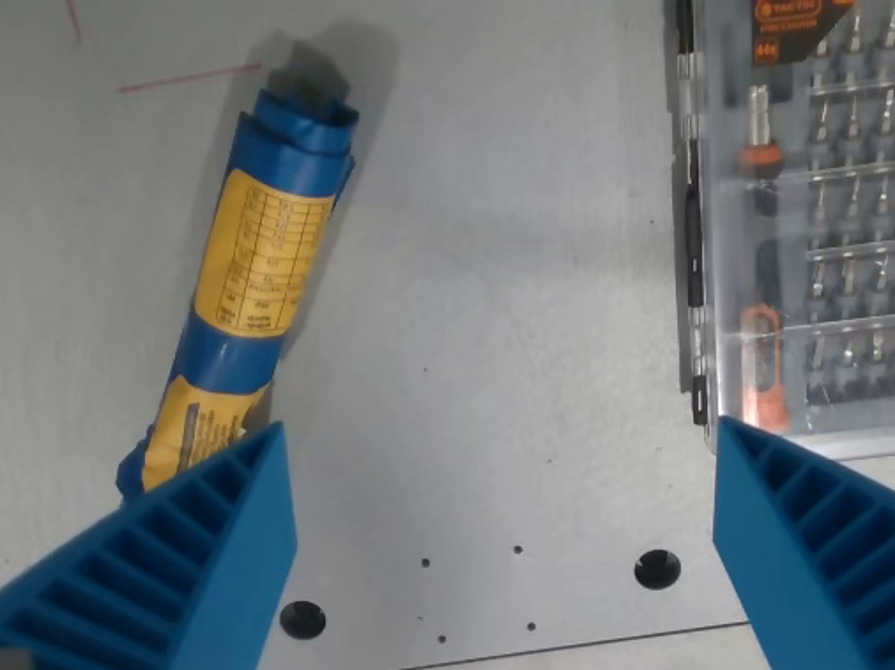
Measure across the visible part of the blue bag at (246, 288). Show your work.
Physical size ≈ 3.2 cm
Edge pixels: (199, 272), (299, 306)
Size in the image = sqrt((299 - 199)^2 + (306 - 272)^2) = 106 px
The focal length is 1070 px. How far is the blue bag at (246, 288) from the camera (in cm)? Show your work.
Depth = focal length * physical size / size in the image = 1070 * 3.2 / 106 = 32.3 cm
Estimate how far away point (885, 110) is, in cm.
33.2
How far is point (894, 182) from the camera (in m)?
0.34
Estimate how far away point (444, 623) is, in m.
0.43
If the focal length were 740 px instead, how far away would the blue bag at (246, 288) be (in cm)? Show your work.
Depth = focal length * physical size / size in the image = 740 * 3.2 / 106 = 22.3 cm
